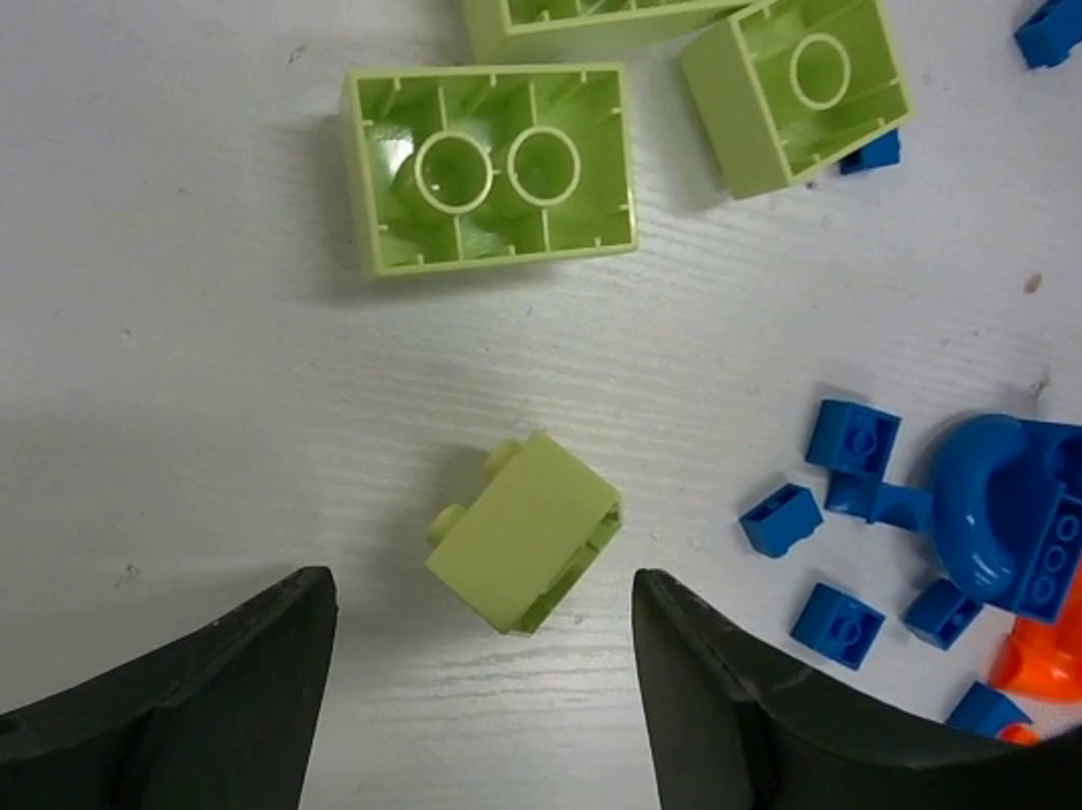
Comparing the small lime-green brick near (512, 553) and the small blue brick near (837, 628), the physically smaller object is the small blue brick.
Left/right direction to push the small blue brick near (837, 628) to the small lime-green brick near (512, 553): left.
Vertical direction in the photo, the small green brick near (482, 167) to the small blue brick near (837, 628): down.
The side of the image the small blue brick near (837, 628) must move toward to reach the small green brick near (482, 167) is the left.
the small blue brick near (837, 628) is the destination; in depth from the camera, the small green brick near (482, 167) goes farther
Sliding the small lime-green brick near (512, 553) over to the small green brick near (482, 167) would move it in the image in this vertical direction: up.
